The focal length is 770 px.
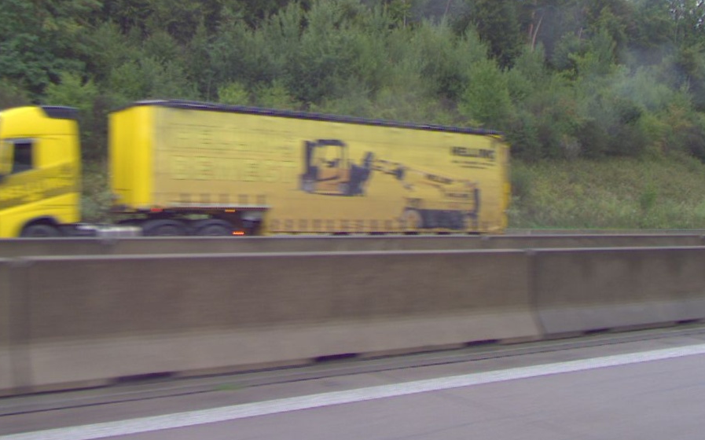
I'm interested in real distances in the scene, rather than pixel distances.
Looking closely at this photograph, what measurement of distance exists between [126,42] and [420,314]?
5195 centimetres

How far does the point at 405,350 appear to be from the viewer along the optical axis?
8.13 metres

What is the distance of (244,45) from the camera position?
54.8 metres

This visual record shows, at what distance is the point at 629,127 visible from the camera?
210 ft

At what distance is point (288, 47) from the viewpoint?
60012 mm

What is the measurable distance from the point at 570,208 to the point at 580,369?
43.0 m

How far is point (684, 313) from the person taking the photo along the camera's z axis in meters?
11.5

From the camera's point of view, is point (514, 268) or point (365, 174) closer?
point (514, 268)

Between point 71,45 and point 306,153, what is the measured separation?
26551mm

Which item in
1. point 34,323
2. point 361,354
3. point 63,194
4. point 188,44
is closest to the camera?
point 34,323

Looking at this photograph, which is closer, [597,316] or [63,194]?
[597,316]

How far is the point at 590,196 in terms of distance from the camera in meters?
51.2

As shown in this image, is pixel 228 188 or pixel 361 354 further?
pixel 228 188

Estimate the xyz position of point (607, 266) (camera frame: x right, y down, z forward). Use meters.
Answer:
(3.23, 0.57, 10.54)

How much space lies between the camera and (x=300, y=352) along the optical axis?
7.40m

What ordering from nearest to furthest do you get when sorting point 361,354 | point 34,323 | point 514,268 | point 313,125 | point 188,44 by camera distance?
point 34,323 → point 361,354 → point 514,268 → point 313,125 → point 188,44

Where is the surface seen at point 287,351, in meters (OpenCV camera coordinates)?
(-0.62, 1.18, 7.22)

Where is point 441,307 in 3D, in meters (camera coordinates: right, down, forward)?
(0.94, 0.92, 8.68)

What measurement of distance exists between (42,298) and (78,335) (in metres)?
0.43

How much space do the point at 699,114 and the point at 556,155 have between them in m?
28.7

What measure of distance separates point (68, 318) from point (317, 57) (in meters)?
52.4

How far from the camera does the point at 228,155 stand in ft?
65.6

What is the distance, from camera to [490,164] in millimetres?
26372
